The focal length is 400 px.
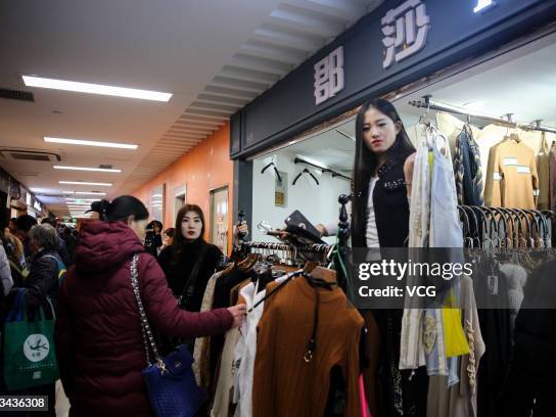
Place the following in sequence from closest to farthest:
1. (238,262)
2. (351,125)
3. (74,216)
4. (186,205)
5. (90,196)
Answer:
(238,262) < (186,205) < (351,125) < (90,196) < (74,216)

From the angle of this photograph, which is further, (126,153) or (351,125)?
(126,153)

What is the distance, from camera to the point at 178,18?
2.85 meters

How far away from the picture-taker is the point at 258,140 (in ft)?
15.1

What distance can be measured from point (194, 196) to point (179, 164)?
166 cm

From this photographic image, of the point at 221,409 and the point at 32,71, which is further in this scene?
the point at 32,71

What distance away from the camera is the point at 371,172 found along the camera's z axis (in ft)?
7.42

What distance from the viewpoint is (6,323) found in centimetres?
265

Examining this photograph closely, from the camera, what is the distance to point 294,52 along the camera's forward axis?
12.1ft

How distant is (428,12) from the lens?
2197 millimetres

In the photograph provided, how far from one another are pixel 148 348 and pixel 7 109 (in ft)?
14.8

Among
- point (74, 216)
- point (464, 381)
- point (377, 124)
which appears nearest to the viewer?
point (464, 381)

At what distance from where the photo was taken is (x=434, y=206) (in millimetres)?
1628

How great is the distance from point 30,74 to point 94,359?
318cm

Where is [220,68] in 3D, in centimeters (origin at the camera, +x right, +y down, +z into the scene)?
(-54, -131, 374)

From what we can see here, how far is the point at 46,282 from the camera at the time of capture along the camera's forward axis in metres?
2.91

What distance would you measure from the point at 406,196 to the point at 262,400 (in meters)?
1.20

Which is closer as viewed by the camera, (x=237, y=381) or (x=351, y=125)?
(x=237, y=381)

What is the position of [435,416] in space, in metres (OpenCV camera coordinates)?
(0.75, 0.99, 1.86)

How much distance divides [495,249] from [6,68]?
4270mm

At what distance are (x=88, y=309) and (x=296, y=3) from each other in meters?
2.44

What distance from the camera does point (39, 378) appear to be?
2714 mm

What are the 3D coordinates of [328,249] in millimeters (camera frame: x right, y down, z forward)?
(236, 193, 1838)
